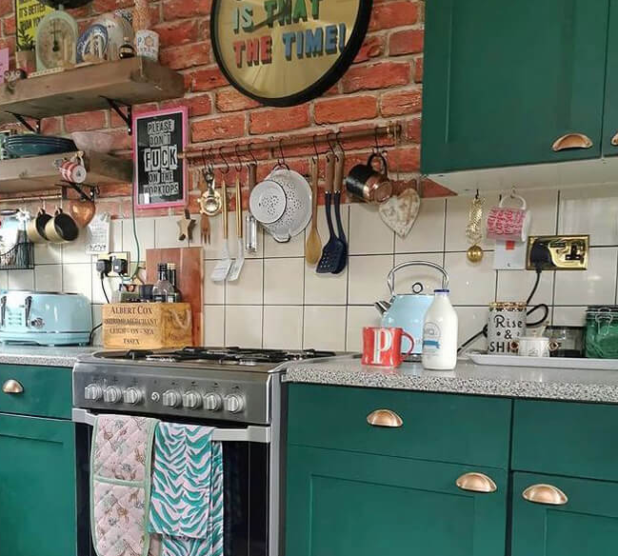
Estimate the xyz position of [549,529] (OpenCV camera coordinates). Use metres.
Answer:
(0.48, 0.50, 1.13)

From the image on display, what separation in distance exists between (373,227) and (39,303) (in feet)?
4.12

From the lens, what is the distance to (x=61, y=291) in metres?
2.35

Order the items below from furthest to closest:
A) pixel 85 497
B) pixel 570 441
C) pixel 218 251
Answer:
pixel 218 251 → pixel 85 497 → pixel 570 441

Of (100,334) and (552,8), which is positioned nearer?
(552,8)

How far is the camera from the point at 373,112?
1.80 meters

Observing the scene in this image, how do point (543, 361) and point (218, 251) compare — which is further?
point (218, 251)

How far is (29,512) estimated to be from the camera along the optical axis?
1.71 m

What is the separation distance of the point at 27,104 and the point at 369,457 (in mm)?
1884

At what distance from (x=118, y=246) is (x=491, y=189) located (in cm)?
144

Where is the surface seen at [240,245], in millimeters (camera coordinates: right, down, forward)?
(-249, -119, 2001)

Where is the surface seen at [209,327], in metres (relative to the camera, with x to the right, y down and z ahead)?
(-0.37, 0.18, 2.06)

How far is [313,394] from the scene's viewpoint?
1.34 meters

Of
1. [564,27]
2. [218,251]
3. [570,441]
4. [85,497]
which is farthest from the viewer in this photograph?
[218,251]

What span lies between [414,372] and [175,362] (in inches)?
25.7

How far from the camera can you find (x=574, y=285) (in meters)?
1.59

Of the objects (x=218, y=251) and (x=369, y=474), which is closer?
(x=369, y=474)

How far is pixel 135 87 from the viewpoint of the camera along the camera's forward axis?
1.97 meters

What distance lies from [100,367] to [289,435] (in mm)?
599

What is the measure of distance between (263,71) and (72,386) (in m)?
1.21

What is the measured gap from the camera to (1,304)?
2.08 meters

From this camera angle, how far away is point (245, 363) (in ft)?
4.86

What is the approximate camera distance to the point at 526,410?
114cm
